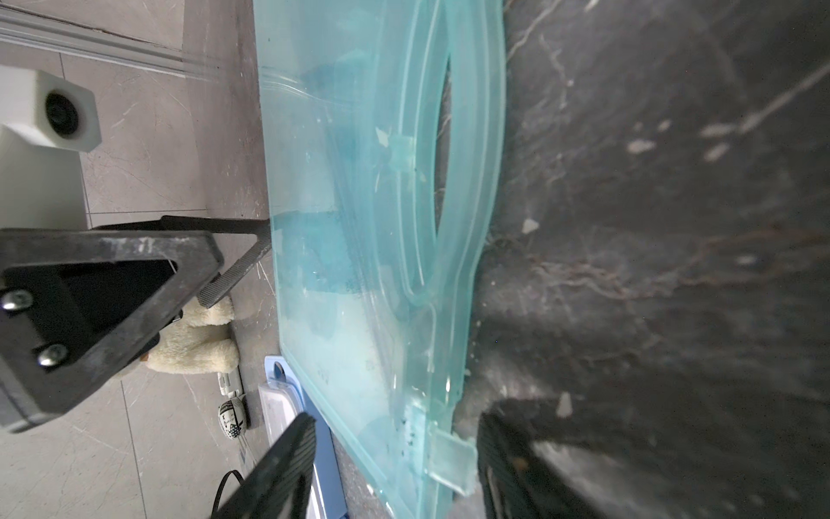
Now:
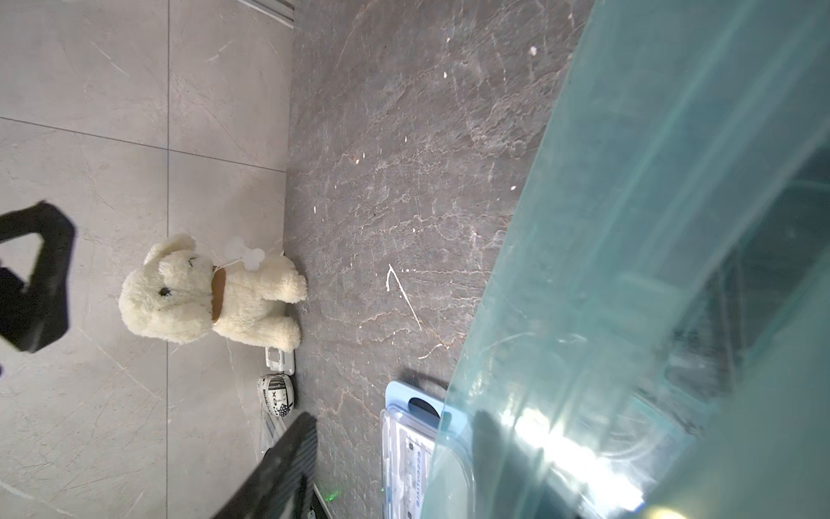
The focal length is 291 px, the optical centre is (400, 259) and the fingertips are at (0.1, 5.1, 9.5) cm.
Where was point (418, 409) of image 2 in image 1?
[278, 372]
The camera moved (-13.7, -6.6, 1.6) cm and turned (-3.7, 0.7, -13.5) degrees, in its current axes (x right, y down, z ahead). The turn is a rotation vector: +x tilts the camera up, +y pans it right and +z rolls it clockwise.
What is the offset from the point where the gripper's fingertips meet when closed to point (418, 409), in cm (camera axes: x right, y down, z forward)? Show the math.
Match in image 1: (278, 372)
Lens distortion: small
Without the rotation = (278, 372) rotated by (3.7, -0.7, 13.5) degrees = (256, 320)
Shift in x = 256 − 418 = -162 px
Pixels from centre = 256 − 400 = -144 px
Depth = (focal length × move right − pixels from centre × move ahead) ÷ shift = (291 × (-13.7) − (-144) × 1.6) ÷ (-162) = (-3986.7 − (-230.4)) ÷ (-162) = -3756.3 ÷ (-162) = 23.2 cm
Right of the camera ≈ 1.5 cm
Down from the camera ≈ 11.2 cm
Offset = (right, down, depth) − fingertips = (1.5, 11.2, 23.2) − (0.1, 5.1, 9.5) = (1.4, 6.1, 13.7) cm
If I closed now, would that point be between the fingertips? no
